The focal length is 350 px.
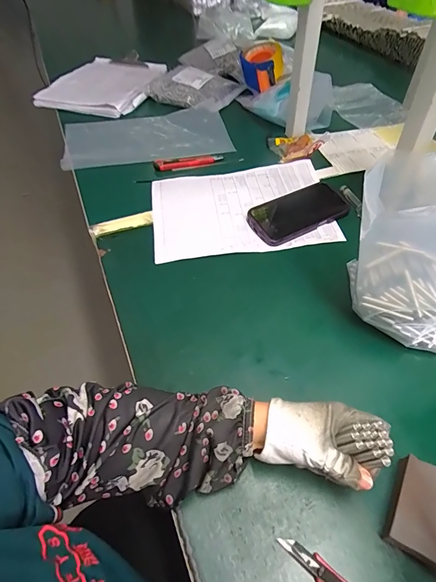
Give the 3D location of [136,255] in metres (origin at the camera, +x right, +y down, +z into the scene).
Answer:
(-0.119, -0.052, 0.541)

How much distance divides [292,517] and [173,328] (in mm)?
252

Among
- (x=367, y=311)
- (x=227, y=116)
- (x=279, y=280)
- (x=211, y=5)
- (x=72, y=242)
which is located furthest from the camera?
(x=72, y=242)

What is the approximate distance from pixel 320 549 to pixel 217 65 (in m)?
1.140

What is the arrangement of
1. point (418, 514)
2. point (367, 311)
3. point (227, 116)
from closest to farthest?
point (418, 514), point (367, 311), point (227, 116)

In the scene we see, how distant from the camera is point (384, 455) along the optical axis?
0.267 meters

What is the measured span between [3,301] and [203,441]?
188.6 cm

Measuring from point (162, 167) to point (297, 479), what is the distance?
0.592 m

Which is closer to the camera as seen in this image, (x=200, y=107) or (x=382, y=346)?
(x=382, y=346)

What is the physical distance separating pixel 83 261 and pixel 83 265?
19 millimetres

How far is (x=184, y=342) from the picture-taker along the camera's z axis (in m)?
0.447

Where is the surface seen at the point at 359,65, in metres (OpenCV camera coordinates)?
(0.525, -0.826, 1.279)

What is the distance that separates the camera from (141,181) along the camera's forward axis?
0.677 m

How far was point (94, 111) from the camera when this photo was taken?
2.890 ft

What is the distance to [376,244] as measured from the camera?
430 millimetres

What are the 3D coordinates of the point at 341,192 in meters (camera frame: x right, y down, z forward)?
(0.223, -0.175, 0.622)

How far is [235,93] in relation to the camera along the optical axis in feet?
3.139

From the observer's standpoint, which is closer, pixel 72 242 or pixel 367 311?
pixel 367 311

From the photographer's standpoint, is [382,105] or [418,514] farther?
[382,105]

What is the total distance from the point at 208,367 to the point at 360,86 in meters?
0.930

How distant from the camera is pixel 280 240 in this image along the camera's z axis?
1.801ft

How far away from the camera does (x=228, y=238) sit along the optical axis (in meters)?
0.556

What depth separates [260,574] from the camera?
0.287 m
